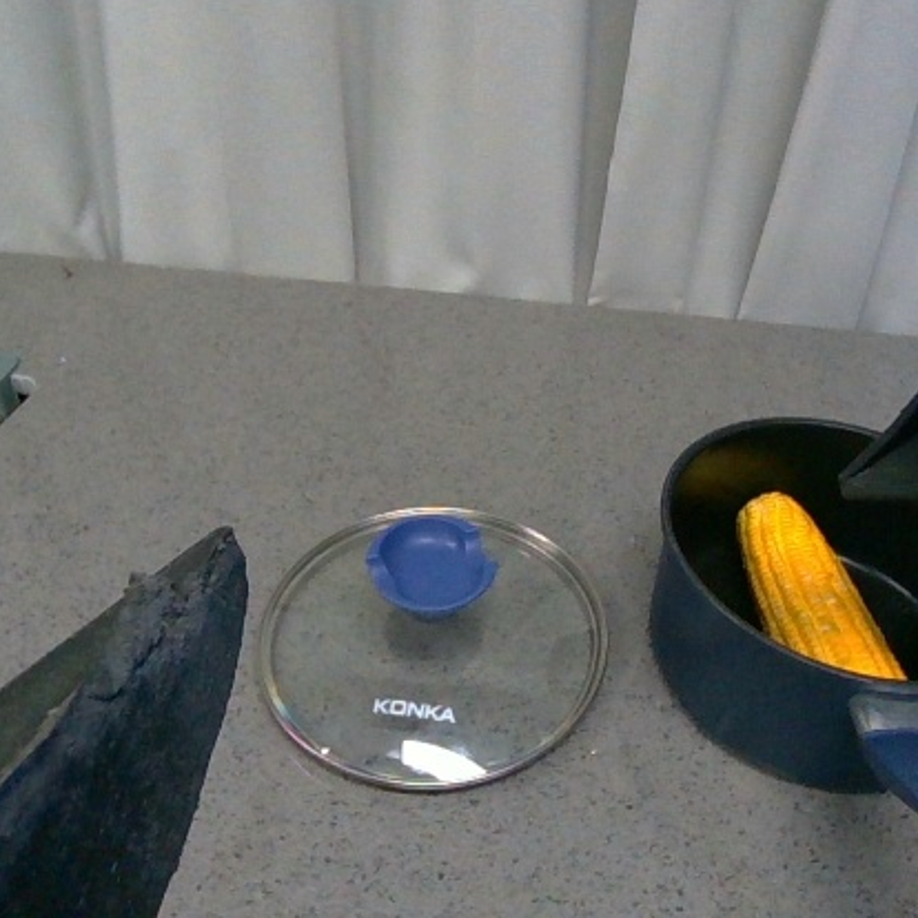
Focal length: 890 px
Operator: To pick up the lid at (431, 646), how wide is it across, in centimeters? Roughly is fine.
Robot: 17
